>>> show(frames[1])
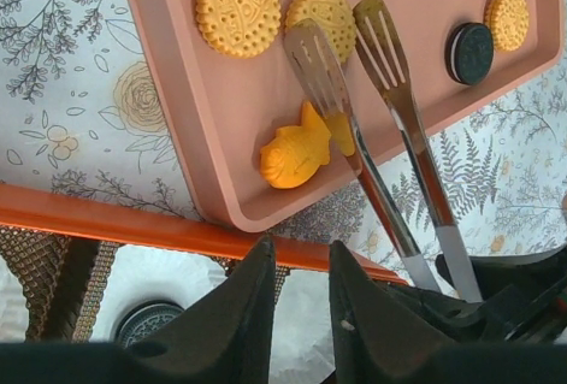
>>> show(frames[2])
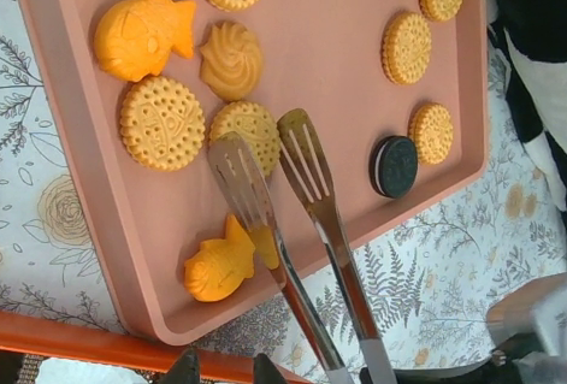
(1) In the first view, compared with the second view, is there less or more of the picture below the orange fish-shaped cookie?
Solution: More.
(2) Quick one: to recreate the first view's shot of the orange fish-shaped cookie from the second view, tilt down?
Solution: Yes.
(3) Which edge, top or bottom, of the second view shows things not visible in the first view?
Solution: Top.
